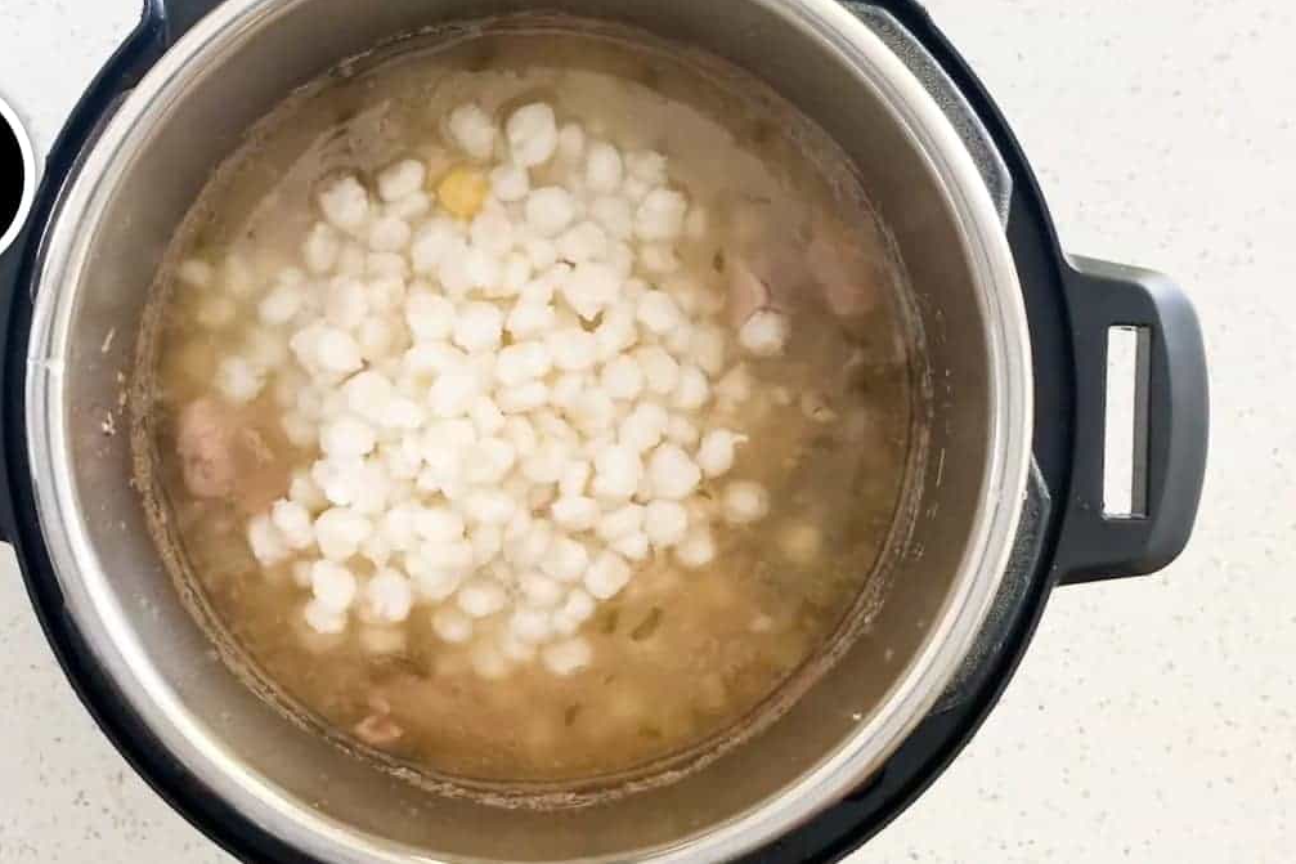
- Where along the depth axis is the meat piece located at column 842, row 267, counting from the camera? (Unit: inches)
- Roughly 24.9 in.
